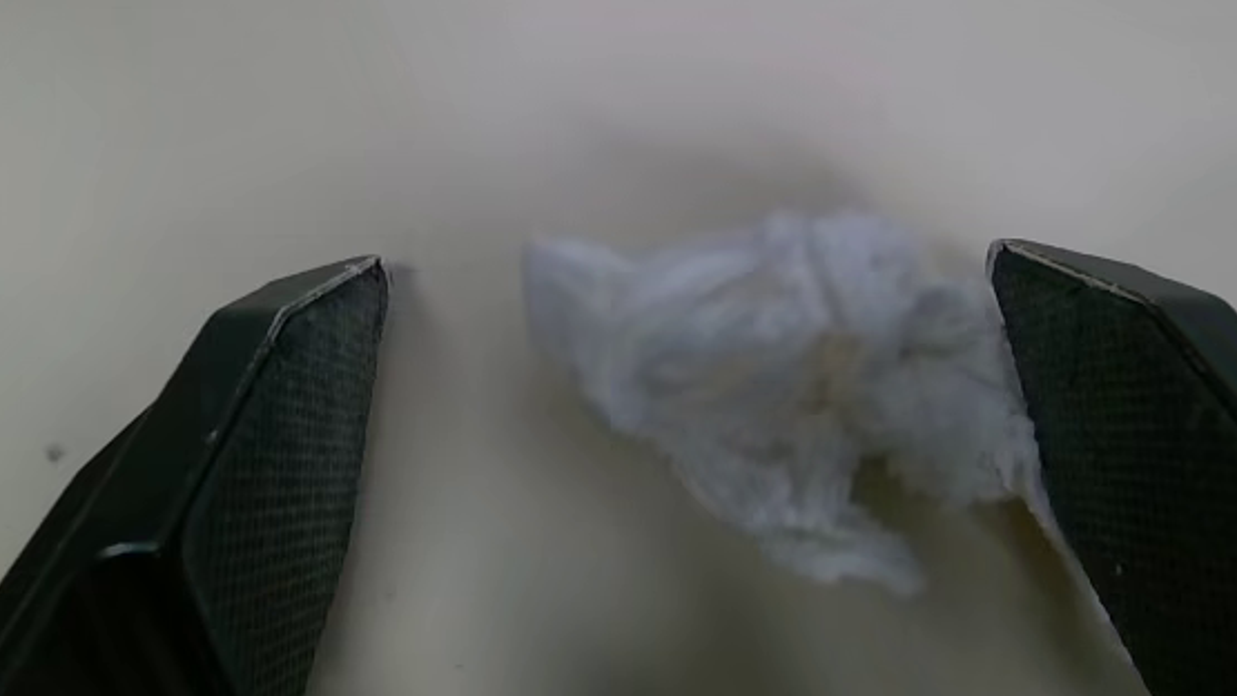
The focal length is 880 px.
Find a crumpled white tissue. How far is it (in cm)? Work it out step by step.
Location: (790, 384)
Edges: (774, 214), (814, 578)
Size in the image = √((814 - 774)² + (578 - 214)²) = 366 px
Physical size ≈ 3.6 cm
Depth = focal length · physical size / size in the image = 880 · 3.6 / 366 = 8.7 cm
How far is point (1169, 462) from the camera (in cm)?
6.8
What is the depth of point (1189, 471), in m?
0.066
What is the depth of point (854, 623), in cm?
8.5
